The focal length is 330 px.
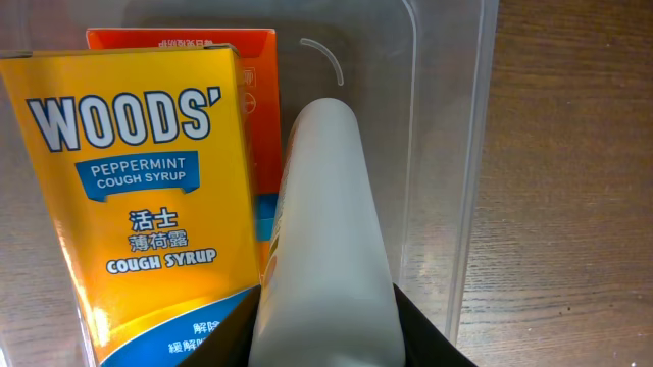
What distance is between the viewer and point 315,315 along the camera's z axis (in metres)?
0.062

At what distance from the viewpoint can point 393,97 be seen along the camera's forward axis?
0.622 feet

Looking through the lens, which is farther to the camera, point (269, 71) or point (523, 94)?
point (523, 94)

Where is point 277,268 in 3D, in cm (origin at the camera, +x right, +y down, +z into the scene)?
(-1.1, 1.9, 7.3)

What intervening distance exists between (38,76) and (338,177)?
3.13 inches

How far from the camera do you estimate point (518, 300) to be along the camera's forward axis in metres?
0.249

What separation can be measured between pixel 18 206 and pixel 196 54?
0.155 m

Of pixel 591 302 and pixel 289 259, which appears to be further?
pixel 591 302

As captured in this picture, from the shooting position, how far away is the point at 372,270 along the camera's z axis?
0.234 feet

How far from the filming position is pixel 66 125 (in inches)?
3.35

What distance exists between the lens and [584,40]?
0.202 meters

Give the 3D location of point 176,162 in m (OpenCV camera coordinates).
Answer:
(-0.042, -0.006, 0.092)

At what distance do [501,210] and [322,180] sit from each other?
181mm

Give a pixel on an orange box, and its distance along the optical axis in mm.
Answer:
[260, 102], 134 mm

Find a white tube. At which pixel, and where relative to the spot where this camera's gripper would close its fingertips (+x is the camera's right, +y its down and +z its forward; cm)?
(327, 224), offset (0.1, -2.4, -1.7)

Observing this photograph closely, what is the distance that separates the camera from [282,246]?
0.078 meters

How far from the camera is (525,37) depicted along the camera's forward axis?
0.640 ft

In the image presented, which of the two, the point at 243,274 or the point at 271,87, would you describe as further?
the point at 271,87

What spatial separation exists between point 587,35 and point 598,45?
0.037ft

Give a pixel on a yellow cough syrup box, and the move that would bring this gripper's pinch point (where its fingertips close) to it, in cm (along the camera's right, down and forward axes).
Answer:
(144, 205), offset (-5.1, -2.8, -0.1)
